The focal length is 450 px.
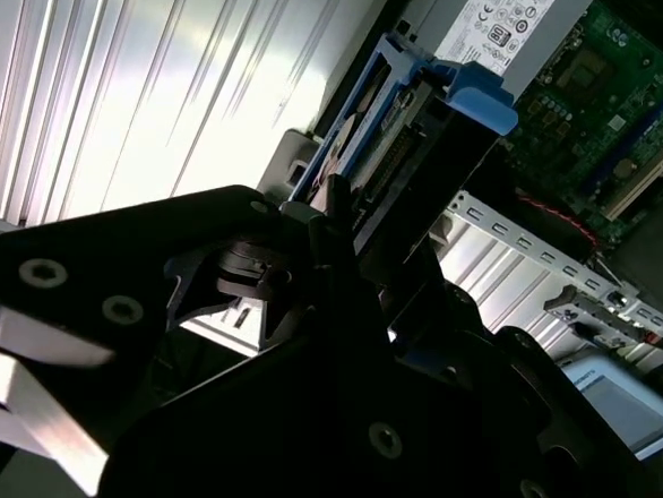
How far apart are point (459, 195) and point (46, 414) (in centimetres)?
27.0

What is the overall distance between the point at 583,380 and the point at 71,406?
63.4 cm

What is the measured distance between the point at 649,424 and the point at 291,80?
2.111 ft

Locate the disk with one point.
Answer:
[388, 144]

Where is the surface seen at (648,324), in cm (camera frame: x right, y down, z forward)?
(24.6, 5.8, 34.0)

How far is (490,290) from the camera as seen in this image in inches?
21.32

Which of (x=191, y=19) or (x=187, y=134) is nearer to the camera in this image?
(x=191, y=19)

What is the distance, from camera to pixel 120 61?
0.428m

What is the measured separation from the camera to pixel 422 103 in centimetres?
13.0

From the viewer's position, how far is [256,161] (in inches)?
18.58

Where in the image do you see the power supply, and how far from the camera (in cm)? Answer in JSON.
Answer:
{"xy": [507, 25], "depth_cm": 25.9}

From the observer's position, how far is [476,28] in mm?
260

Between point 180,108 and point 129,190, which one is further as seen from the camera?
point 129,190

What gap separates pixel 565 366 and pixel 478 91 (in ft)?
1.838

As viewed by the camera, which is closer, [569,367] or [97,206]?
[97,206]

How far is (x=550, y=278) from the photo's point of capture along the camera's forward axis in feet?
1.739

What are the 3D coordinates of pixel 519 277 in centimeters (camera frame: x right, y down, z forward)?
(22.5, 3.5, 53.1)

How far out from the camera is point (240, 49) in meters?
0.419

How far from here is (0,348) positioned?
0.215 ft
